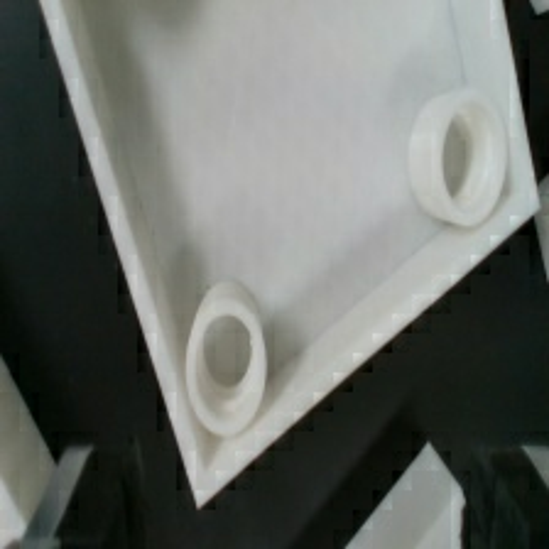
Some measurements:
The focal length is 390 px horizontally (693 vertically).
> So how far away from us is pixel (207, 79) in this picture?
0.172 meters
> I'd like the distance from the camera to pixel (94, 305).
0.174 meters
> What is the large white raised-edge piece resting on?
It is resting on a dark, nearly black surface.
> Does pixel (528, 317) fall at a range of less than 0.15 meters from the camera?
No
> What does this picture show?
A white, shallow, raised-edge piece with two white rings near its corners lies on a dark surface, with other pale pieces partly visible around the edges of the photo.
> Give me the range from the camera to the panel at (246, 172).
0.178 meters
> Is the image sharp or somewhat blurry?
It is somewhat blurry, with soft detail and visible compression artifacts.
